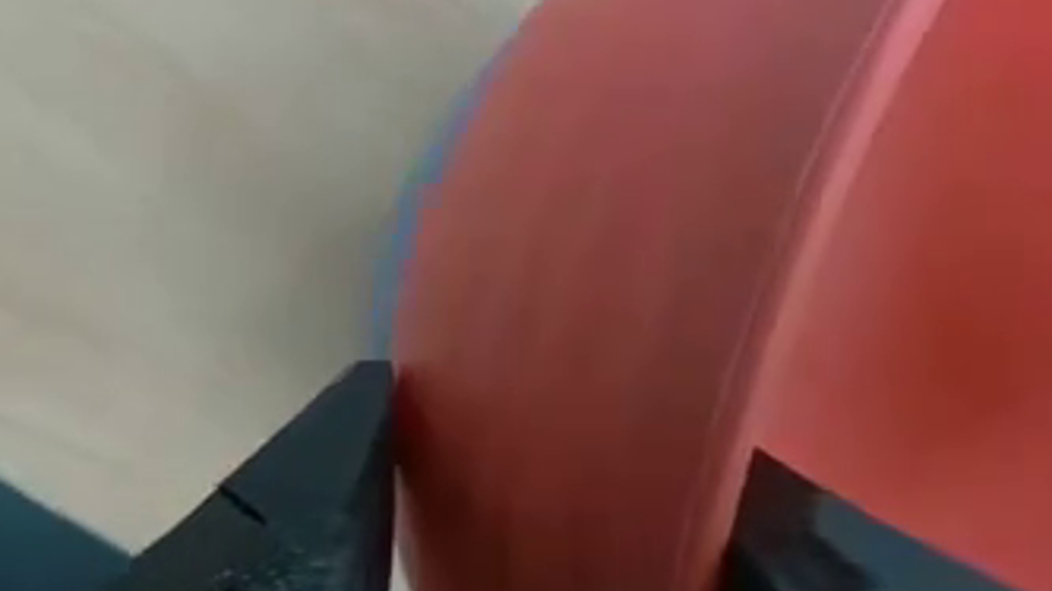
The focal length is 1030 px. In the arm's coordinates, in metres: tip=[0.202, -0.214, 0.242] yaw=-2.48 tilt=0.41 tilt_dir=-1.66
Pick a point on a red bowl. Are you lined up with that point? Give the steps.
Red bowl: pixel (892, 314)
Where the gripper would land: (320, 308)
Gap right in the image ≈ 0.086 m
Gap up in the image ≈ 0.003 m
Image right, in the arm's axes = (cos(yaw), sin(yaw)) = (cos(-2.48), sin(-2.48)) = (-0.789, -0.614)
Image up, in the arm's axes = (-sin(yaw), cos(yaw)) = (0.614, -0.789)
Move = gap right × image right + gap up × image up = 0.086 × (-0.789, -0.614) + 0.003 × (0.614, -0.789) = (-0.066, -0.055) m
Goal = tip + move = (0.202, -0.214) + (-0.066, -0.055) = (0.136, -0.269) m
Distance to move = √((-0.066)² + (-0.055)²) = 0.086 m
Lined up (within 0.02 m)? 0.086 ≥ 0.02, so no
